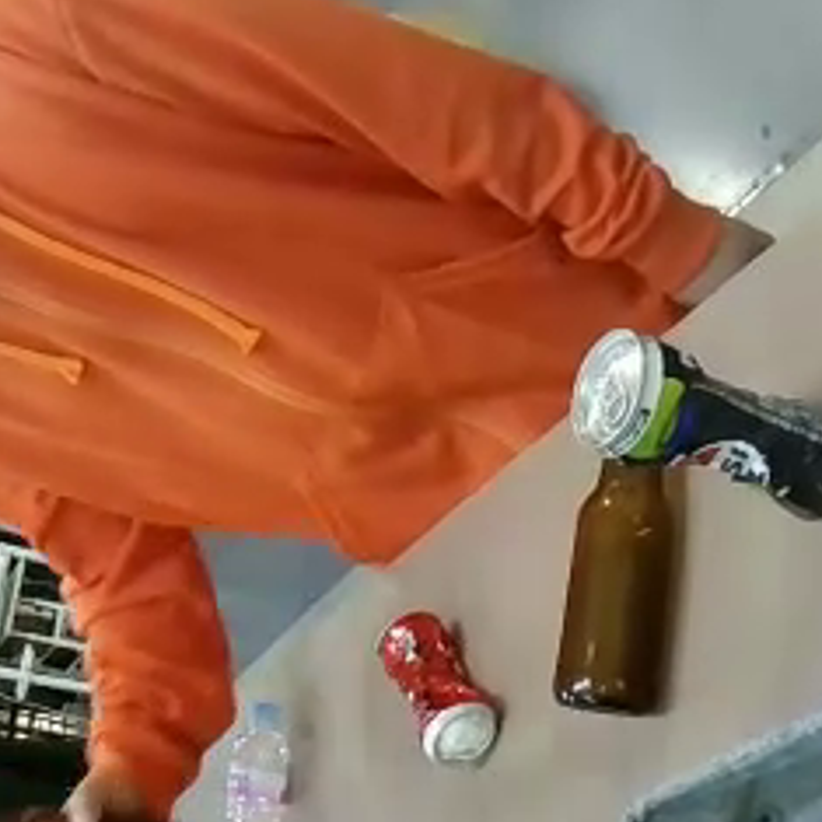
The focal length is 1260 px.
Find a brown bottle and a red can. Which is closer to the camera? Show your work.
Brown bottle: at (610, 666), depth ≈ 66.2 cm
Red can: at (421, 655), depth ≈ 86.3 cm
Compare the depths: 66.2 < 86.3
Closer: brown bottle
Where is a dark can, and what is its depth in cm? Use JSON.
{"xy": [648, 404], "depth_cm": 51.6}
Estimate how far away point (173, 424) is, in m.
0.899
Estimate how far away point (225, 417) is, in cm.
89.6
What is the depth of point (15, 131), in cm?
74.1
